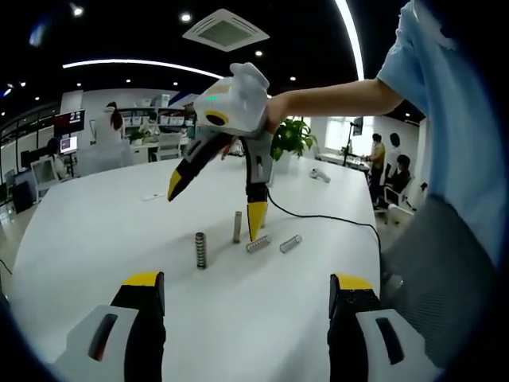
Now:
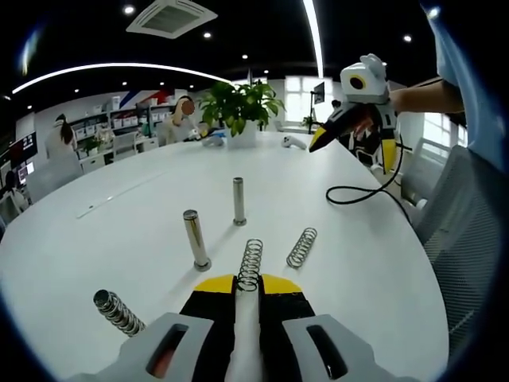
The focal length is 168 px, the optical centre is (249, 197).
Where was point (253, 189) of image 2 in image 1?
[274, 208]
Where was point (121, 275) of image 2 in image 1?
[187, 237]
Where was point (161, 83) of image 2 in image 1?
hidden
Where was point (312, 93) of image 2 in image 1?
[351, 124]
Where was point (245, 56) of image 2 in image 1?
[293, 78]
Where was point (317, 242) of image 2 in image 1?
[300, 244]
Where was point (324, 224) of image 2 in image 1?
[309, 236]
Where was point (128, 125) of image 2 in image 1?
[174, 124]
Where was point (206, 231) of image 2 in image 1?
[240, 225]
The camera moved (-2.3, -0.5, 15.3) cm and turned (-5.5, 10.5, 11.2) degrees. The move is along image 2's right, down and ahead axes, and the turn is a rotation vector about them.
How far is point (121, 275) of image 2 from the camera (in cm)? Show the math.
In image 1: (187, 237)
Lens distortion: too large to triangulate
Estimated depth ≈ 12.0 cm
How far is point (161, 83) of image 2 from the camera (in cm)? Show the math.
In image 1: hidden, so can't triangulate
Estimated depth ≈ 446.8 cm
